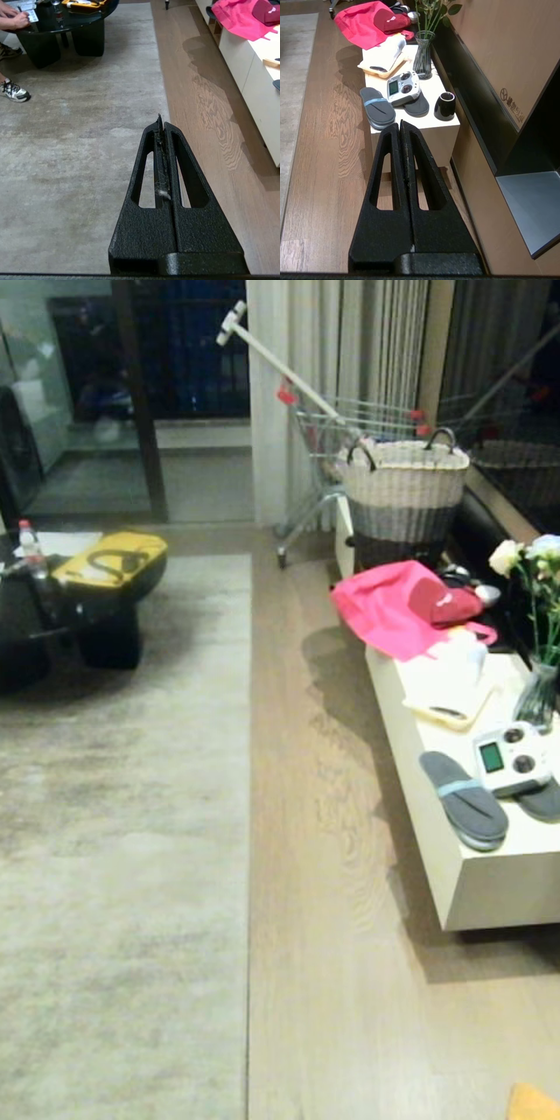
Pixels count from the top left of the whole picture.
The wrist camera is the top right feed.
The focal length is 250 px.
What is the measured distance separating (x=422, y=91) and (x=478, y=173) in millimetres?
474

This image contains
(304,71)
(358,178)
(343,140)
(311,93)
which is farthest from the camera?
(304,71)

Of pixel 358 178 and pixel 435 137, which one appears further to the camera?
pixel 358 178

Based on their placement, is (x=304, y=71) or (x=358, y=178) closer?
(x=358, y=178)

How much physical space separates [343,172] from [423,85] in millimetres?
639

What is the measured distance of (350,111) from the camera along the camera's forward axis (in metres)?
1.69

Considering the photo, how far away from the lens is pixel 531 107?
2.705 feet

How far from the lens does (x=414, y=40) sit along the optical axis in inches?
60.22

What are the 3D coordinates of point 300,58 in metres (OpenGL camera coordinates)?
(-1.073, 0.732, -2.082)

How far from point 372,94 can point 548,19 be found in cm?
70.8

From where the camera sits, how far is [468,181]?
49.57 inches

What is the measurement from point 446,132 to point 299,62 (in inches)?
63.56

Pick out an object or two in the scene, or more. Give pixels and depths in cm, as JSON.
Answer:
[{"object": "wall panel", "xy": [513, 107], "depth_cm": 90.2}]

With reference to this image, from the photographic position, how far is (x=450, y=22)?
1.30m

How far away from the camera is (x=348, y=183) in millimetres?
1302

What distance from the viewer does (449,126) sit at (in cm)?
111.5

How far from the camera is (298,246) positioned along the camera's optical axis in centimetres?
105.2

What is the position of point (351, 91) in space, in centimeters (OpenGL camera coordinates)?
(-52.5, 37.5, -183.5)
